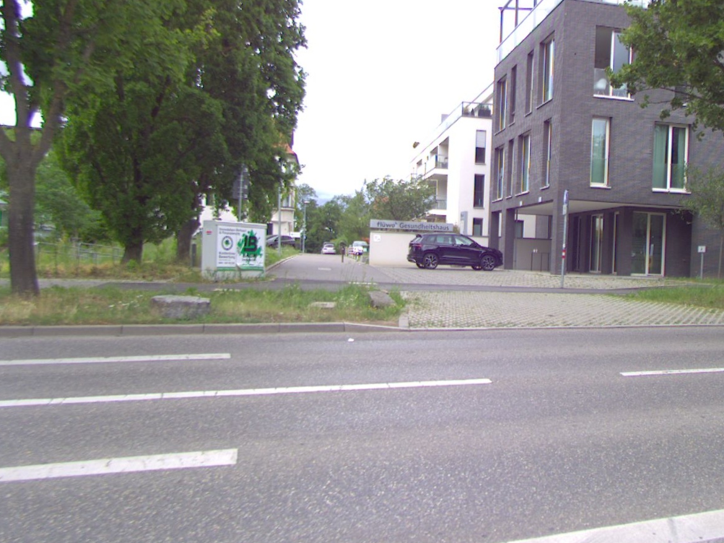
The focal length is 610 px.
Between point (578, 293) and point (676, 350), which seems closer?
point (676, 350)

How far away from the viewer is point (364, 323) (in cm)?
972

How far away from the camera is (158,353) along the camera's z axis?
24.5 feet

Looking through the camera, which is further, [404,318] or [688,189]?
[688,189]

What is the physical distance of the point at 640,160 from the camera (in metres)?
23.2

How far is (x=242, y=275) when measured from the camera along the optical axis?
54.0 feet

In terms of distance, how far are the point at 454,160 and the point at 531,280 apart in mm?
22580

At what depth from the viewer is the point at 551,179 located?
23.8 meters

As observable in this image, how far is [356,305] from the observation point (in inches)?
447

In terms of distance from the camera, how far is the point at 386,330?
360 inches

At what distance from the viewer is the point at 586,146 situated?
22963 mm

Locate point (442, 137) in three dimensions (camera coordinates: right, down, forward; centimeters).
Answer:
(610, -974, 4573)

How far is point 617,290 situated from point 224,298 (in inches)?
437

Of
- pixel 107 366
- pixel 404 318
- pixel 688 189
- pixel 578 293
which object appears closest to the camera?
pixel 107 366

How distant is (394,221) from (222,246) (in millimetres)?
16819

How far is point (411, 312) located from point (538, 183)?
52.9 feet

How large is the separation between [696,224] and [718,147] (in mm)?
3143

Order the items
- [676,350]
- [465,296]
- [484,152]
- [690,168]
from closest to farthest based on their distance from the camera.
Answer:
[676,350] < [465,296] < [690,168] < [484,152]

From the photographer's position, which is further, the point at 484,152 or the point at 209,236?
the point at 484,152

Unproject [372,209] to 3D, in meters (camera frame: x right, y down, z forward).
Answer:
(0.59, -3.11, 32.17)

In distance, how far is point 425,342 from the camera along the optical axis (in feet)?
26.9

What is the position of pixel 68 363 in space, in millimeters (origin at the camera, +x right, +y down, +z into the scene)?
(-3014, 919, 6859)

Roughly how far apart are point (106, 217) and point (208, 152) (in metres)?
3.07
